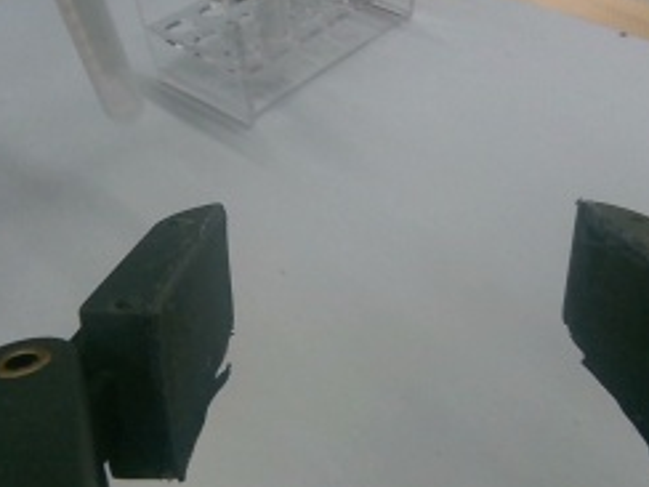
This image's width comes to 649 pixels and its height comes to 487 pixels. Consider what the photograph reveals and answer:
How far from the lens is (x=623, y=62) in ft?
1.120

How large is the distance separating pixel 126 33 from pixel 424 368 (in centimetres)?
31.2

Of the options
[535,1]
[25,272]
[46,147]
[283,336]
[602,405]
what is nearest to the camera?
[602,405]

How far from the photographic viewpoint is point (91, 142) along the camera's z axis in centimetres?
31.5

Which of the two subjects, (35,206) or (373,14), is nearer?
(35,206)

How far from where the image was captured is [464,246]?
0.821 feet

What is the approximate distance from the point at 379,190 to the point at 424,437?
0.124m

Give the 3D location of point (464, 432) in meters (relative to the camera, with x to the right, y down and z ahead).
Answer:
(0.048, 0.064, 0.193)

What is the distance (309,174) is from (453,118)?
88 millimetres

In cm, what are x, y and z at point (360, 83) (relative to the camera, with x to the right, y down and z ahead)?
(2.2, -9.4, 33.9)

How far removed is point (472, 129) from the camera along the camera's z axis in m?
0.306

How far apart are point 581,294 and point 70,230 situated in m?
0.237

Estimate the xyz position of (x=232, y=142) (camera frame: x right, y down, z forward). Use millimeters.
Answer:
(-48, -53, 309)

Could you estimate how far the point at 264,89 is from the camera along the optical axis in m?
0.322

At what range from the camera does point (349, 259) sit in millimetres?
249

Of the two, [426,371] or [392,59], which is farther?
[392,59]

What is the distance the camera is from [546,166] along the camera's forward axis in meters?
0.283

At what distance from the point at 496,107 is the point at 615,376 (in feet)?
0.840

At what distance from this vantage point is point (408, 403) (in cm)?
20.2

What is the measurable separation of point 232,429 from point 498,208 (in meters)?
0.152

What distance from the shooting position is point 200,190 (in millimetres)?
285

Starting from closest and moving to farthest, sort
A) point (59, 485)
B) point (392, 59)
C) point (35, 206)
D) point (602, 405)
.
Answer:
point (59, 485), point (602, 405), point (35, 206), point (392, 59)

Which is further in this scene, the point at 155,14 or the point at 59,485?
the point at 155,14
